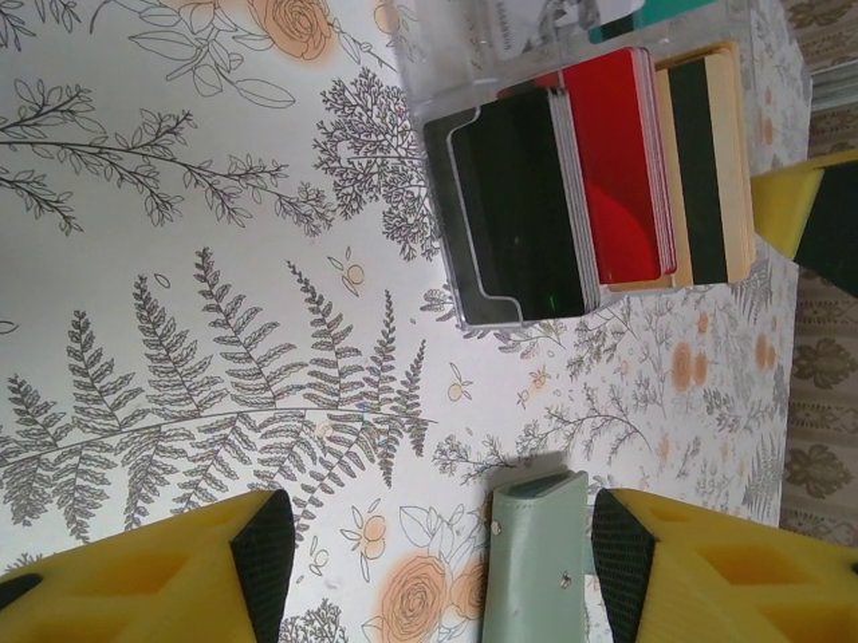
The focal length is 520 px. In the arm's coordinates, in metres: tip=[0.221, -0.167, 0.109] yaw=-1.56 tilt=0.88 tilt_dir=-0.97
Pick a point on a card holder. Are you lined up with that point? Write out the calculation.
Card holder: pixel (539, 563)
Going straight down, the gripper lands at: (221, 434)
Gap right in the image ≈ 0.143 m
Gap up in the image ≈ -0.083 m
Image right, in the arm's axes = (cos(yaw), sin(yaw)) = (cos(-1.56), sin(-1.56)) = (0.011, -1.000)
Image up, in the arm's axes = (-sin(yaw), cos(yaw)) = (1.000, 0.011)
Move = gap right × image right + gap up × image up = 0.143 × (0.011, -1.000) + (-0.083) × (1.000, 0.011) = (-0.081, -0.144) m
Goal = tip + move = (0.221, -0.167) + (-0.081, -0.144) = (0.140, -0.311) m
Length of the move = √((-0.081)² + (-0.144)²) = 0.165 m
Lined up (within 0.02 m)? 0.165 ≥ 0.02, so no
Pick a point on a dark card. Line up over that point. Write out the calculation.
Dark card: pixel (516, 208)
Going straight down, the gripper lands at: (221, 434)
Gap right in the image ≈ 0.102 m
Gap up in the image ≈ 0.078 m
Image right, in the arm's axes = (cos(yaw), sin(yaw)) = (cos(-1.56), sin(-1.56)) = (0.011, -1.000)
Image up, in the arm's axes = (-sin(yaw), cos(yaw)) = (1.000, 0.011)
Move = gap right × image right + gap up × image up = 0.102 × (0.011, -1.000) + 0.078 × (1.000, 0.011) = (0.079, -0.101) m
Goal = tip + move = (0.221, -0.167) + (0.079, -0.101) = (0.300, -0.268) m
Length of the move = √(0.079² + (-0.101)²) = 0.128 m
Already lined up (within 0.02 m)? 0.128 ≥ 0.02, so no
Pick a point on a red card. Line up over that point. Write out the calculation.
Red card: pixel (617, 168)
Going straight down, the gripper lands at: (221, 434)
Gap right in the image ≈ 0.122 m
Gap up in the image ≈ 0.091 m
Image right, in the arm's axes = (cos(yaw), sin(yaw)) = (cos(-1.56), sin(-1.56)) = (0.011, -1.000)
Image up, in the arm's axes = (-sin(yaw), cos(yaw)) = (1.000, 0.011)
Move = gap right × image right + gap up × image up = 0.122 × (0.011, -1.000) + 0.091 × (1.000, 0.011) = (0.092, -0.121) m
Goal = tip + move = (0.221, -0.167) + (0.092, -0.121) = (0.313, -0.288) m
Length of the move = √(0.092² + (-0.121)²) = 0.152 m
Already lined up (within 0.02 m)? 0.152 ≥ 0.02, so no
